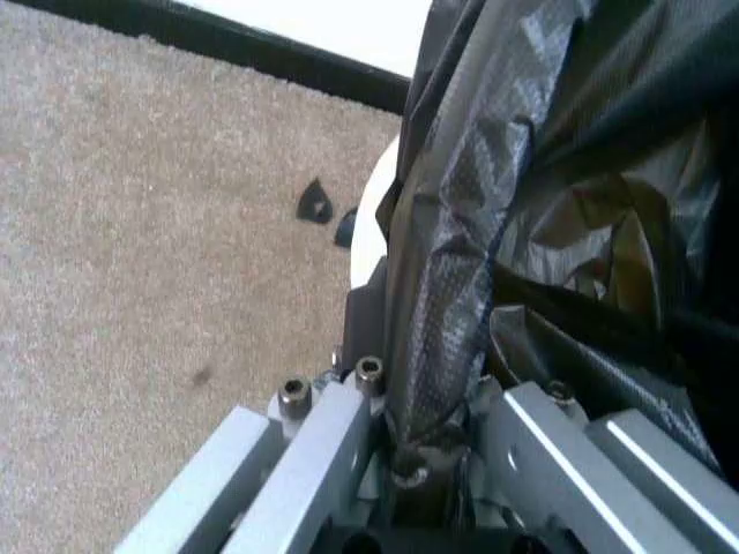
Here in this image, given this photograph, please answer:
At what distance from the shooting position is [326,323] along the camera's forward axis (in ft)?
1.50

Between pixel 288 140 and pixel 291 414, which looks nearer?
pixel 291 414

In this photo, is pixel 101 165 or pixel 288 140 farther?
pixel 288 140

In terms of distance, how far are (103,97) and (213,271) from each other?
0.20 meters

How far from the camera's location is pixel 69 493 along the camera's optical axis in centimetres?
32.9

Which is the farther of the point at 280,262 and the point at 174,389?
the point at 280,262

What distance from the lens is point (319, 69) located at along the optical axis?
1.656 ft

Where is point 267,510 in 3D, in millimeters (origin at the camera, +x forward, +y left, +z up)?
(62, 17, -29)

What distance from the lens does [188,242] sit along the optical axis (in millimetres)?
424

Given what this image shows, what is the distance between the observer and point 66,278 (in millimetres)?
376

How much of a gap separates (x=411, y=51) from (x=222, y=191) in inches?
10.92

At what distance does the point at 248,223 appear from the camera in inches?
17.83

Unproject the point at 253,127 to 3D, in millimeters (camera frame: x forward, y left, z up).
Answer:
(482, 148, 148)

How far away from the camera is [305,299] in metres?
0.46

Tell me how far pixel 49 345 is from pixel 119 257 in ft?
0.29

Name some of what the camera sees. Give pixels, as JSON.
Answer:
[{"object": "bag", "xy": [462, 231]}]

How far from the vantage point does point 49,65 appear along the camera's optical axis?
0.41m

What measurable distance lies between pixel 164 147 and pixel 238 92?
108 mm
